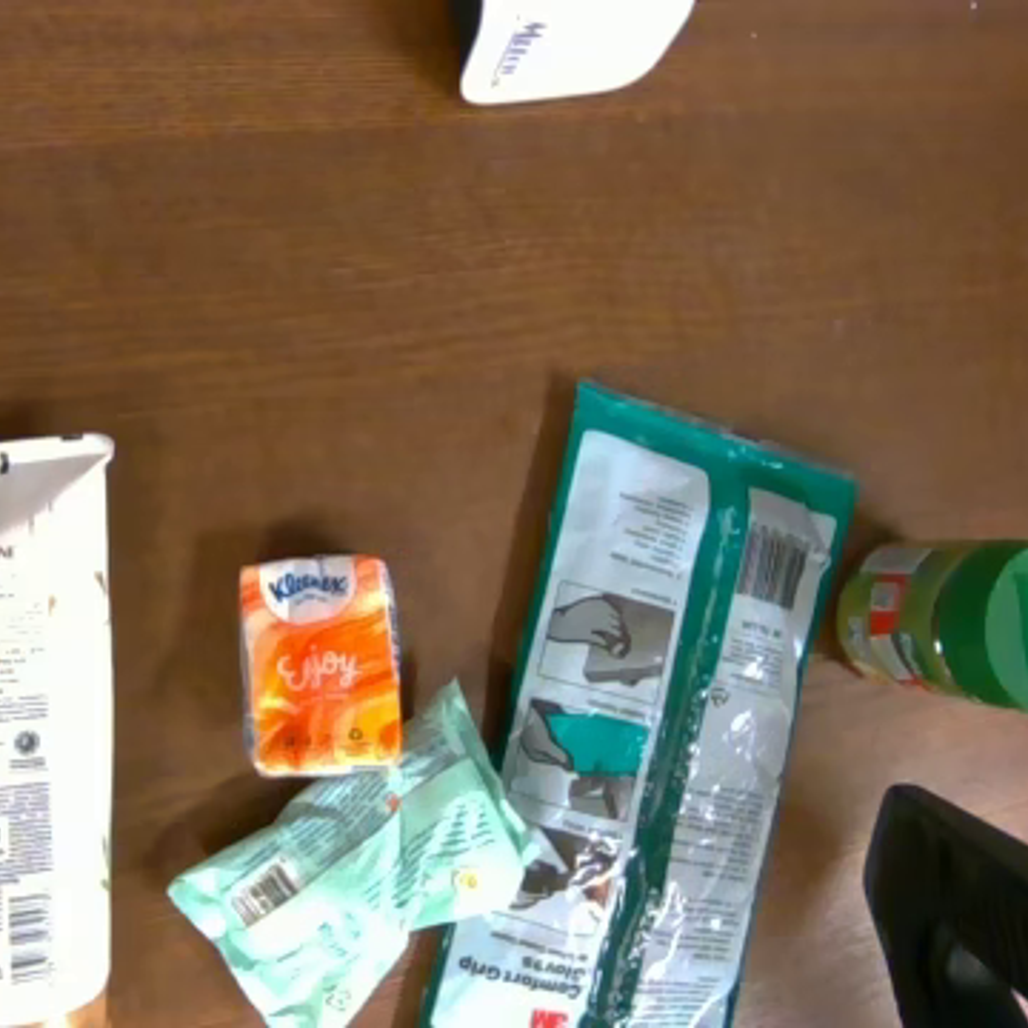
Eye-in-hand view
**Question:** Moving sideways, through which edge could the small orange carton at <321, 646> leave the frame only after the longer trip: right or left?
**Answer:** right

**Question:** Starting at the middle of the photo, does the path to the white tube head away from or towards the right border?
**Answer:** away from

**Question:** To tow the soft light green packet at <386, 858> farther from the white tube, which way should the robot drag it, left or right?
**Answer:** right

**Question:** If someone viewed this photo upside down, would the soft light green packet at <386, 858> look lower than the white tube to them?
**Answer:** no

